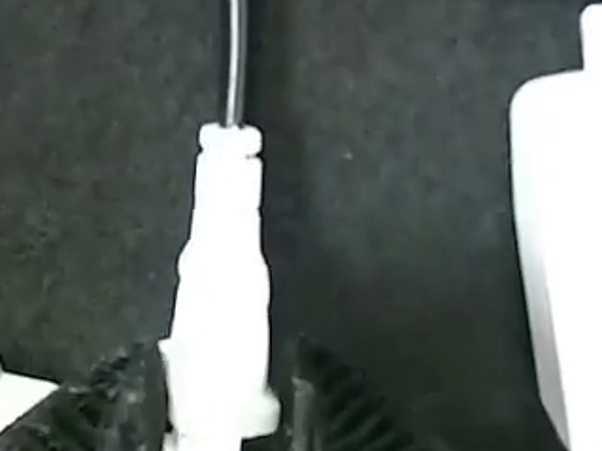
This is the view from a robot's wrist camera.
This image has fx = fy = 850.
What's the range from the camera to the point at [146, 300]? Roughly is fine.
5 inches
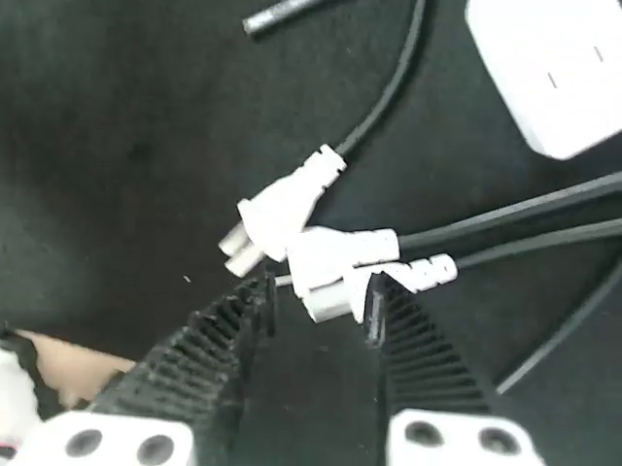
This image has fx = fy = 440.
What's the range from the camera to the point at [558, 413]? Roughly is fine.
7 inches
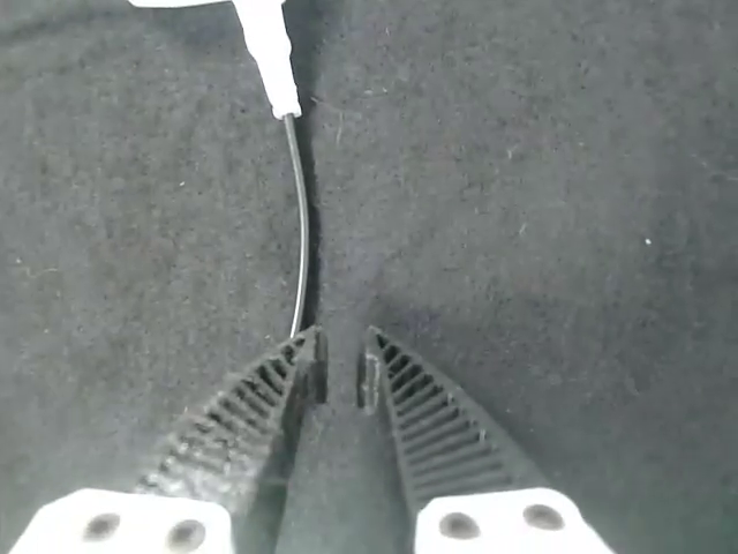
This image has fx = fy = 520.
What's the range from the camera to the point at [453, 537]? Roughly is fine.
3 inches
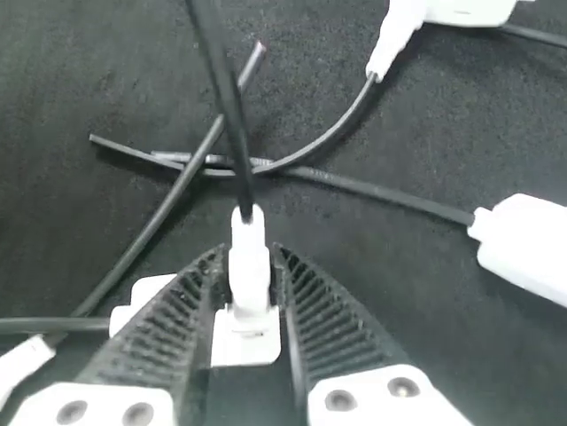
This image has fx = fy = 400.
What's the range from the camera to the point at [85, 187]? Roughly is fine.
6 inches
